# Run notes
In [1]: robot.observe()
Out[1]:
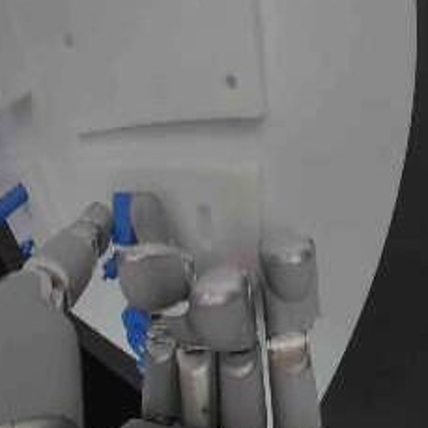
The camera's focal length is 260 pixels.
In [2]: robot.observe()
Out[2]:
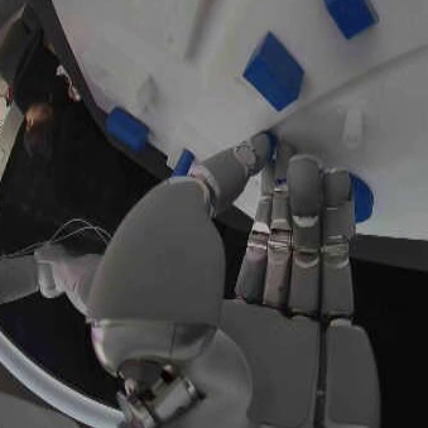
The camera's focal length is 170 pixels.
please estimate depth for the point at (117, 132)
Around 21.2 cm

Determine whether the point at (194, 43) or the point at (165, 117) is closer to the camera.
The point at (194, 43)

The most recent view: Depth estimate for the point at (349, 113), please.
Around 6.4 cm

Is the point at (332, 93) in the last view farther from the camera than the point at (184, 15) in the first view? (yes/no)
No

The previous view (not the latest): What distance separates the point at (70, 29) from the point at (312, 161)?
Around 12.0 cm

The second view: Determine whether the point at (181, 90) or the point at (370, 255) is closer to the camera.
The point at (181, 90)

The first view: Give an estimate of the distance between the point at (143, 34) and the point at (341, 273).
Around 11.6 cm

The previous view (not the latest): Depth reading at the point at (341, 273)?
Around 11.0 cm

